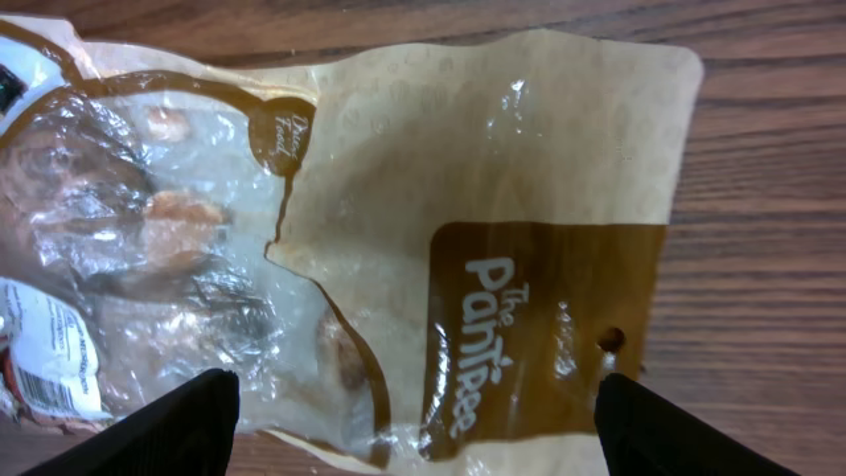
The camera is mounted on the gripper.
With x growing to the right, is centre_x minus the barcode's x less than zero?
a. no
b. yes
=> a.
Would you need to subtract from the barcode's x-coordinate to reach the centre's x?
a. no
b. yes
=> a.
